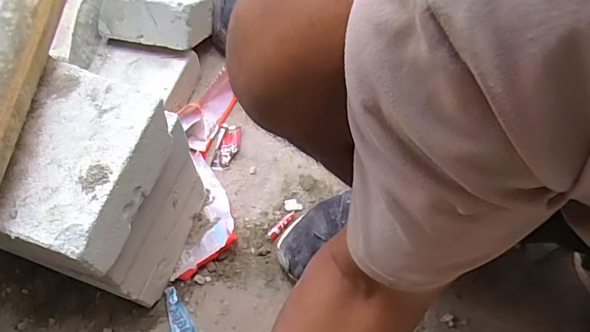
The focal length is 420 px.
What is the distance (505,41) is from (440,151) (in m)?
0.05

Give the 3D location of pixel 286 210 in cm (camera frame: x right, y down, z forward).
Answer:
(-1.6, 7.0, 66.7)

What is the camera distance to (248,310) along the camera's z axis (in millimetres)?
595

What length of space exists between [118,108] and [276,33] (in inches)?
8.75

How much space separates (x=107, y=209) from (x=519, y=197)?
302 mm

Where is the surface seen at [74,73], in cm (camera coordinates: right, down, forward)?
(-22.3, -9.3, 41.0)

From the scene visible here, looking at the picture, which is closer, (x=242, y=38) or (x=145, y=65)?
(x=242, y=38)

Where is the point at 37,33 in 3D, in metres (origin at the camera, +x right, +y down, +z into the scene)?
(-0.243, -0.125, 0.381)

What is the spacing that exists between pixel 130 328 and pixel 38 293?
14.9 cm

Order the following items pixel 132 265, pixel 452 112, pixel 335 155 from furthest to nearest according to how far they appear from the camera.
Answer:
pixel 132 265
pixel 335 155
pixel 452 112

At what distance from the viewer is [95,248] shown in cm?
34.6

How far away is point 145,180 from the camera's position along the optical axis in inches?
16.07

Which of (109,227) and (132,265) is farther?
(132,265)

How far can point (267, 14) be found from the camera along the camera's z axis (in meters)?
0.24

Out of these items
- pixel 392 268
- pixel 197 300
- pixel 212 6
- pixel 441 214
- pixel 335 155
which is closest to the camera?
pixel 441 214

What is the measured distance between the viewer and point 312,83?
25.8 cm

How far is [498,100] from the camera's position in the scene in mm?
160

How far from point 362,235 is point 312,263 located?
0.311 feet

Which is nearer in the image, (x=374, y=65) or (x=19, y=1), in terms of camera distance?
(x=374, y=65)

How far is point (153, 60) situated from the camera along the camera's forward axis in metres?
0.71

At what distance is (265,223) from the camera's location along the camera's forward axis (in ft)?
2.14

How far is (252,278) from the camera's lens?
24.06 inches

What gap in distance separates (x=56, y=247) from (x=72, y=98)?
0.499 ft
